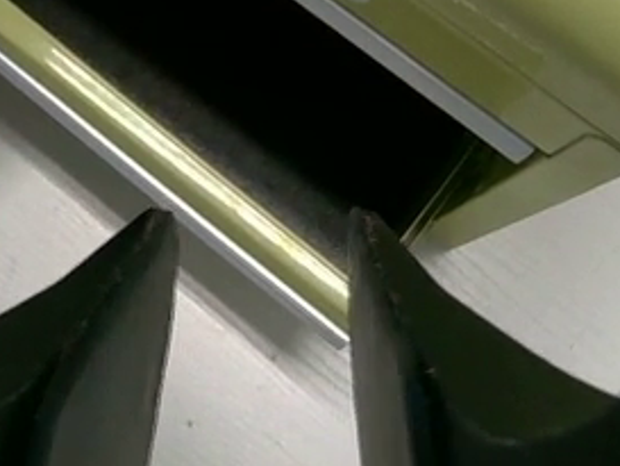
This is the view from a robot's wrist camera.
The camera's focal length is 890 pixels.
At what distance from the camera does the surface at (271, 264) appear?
about 28.3 cm

